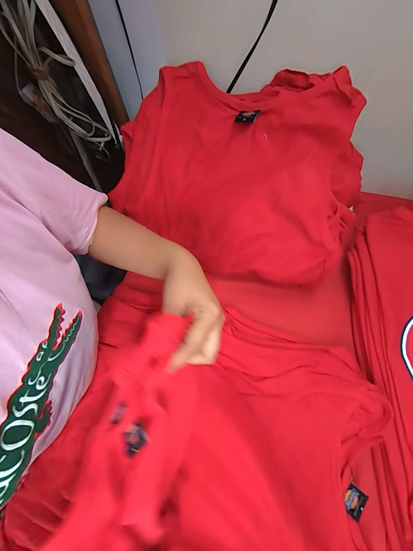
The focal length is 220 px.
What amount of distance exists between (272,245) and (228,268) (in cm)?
11.5

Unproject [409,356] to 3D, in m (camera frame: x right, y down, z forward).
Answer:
(0.369, 0.146, 0.394)

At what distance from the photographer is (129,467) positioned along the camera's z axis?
271 millimetres

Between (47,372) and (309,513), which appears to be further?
(309,513)

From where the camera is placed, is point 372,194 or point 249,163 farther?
point 372,194

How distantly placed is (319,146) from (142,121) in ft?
1.170

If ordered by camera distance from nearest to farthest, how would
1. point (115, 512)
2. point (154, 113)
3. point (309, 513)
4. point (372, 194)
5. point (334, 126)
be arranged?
point (115, 512) → point (309, 513) → point (334, 126) → point (154, 113) → point (372, 194)

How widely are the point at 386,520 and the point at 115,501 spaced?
43.7 cm

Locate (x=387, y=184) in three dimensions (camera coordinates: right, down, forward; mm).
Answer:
(489, -246, 586)

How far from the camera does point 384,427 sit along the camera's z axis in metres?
0.356

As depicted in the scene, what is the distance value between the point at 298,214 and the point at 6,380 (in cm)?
46.4

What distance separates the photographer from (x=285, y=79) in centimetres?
40.6

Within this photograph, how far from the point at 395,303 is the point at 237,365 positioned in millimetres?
333

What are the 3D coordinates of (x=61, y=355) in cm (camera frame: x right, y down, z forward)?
(-17.3, 9.5, 25.8)

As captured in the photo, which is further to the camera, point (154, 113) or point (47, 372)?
point (154, 113)

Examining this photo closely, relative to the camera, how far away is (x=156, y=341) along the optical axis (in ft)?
0.694

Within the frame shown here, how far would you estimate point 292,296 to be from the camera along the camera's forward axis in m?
0.524

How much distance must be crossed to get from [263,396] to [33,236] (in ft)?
1.487

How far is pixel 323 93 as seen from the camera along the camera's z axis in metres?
0.372

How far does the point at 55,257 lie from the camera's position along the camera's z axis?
0.271 m

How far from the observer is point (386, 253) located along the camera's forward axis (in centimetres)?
43.3

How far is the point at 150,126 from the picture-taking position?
45.4 cm

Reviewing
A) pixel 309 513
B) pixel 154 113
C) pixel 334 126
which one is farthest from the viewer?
pixel 154 113
